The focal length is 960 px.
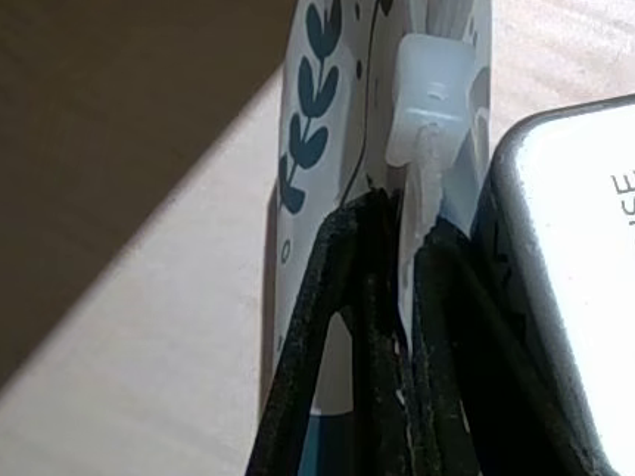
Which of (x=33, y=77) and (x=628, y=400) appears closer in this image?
(x=628, y=400)

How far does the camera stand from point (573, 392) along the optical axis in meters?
0.111

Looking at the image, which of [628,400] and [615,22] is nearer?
[628,400]

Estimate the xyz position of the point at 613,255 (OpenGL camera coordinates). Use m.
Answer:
(0.036, -0.002, -0.116)

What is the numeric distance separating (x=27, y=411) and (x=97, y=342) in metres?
0.024

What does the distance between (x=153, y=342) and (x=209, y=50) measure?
8.8cm

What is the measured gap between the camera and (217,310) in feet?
0.799

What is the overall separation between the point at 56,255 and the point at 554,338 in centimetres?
16.5

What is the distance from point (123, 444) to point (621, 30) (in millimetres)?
183

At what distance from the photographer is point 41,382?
0.234 metres

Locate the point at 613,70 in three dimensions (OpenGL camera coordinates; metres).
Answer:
(0.085, 0.048, -0.276)

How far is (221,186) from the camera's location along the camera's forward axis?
257 mm

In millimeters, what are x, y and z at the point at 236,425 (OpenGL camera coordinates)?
(-19, -46, -233)

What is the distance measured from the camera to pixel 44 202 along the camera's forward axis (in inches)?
9.99

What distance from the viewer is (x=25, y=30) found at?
276 millimetres

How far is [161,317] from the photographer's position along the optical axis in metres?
0.242

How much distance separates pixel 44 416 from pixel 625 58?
0.617ft

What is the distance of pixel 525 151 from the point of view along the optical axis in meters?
0.123

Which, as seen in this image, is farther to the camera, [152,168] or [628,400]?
[152,168]

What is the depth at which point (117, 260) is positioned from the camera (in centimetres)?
24.8
